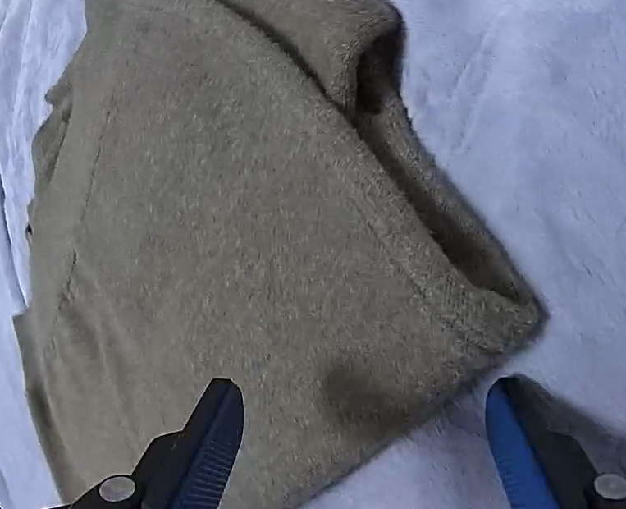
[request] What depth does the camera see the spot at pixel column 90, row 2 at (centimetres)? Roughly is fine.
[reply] 24
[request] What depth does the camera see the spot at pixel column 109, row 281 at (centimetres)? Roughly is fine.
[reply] 25
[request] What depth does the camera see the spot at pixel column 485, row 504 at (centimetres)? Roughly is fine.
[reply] 11
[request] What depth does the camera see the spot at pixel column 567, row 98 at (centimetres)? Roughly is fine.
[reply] 9
